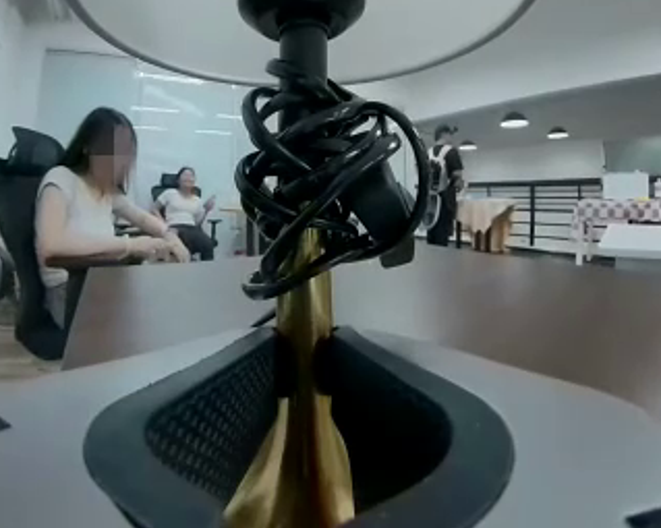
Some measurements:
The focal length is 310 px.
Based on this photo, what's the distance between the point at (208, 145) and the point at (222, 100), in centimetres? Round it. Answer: Around 54 cm
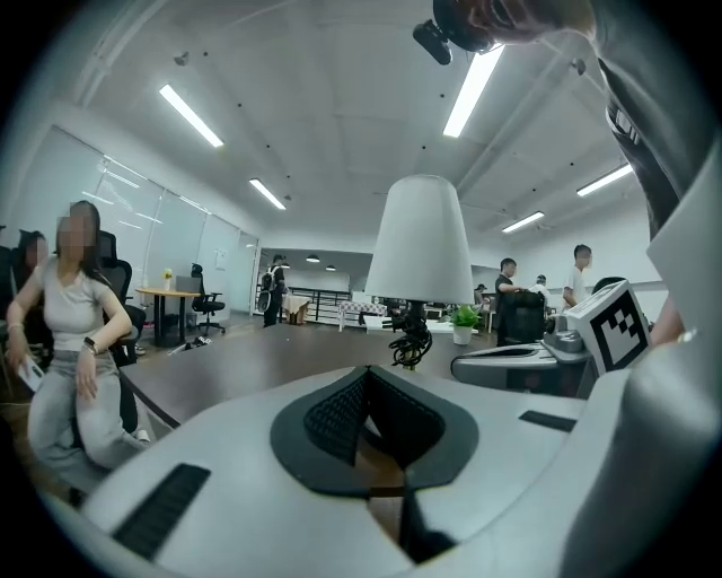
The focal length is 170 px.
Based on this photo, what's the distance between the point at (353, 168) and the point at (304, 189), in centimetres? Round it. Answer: Around 149 cm
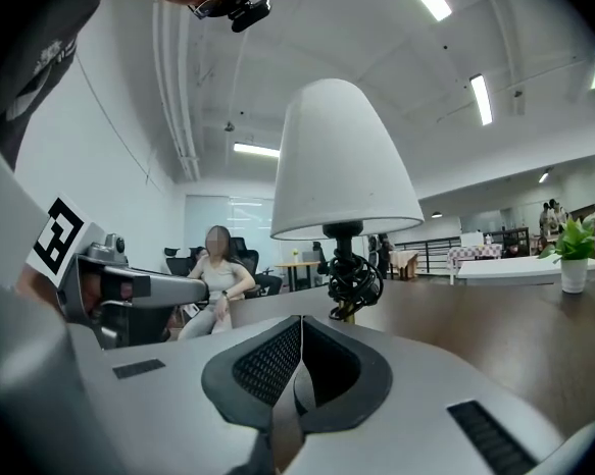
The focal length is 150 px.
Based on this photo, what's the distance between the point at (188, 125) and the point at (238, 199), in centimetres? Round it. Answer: Around 185 cm
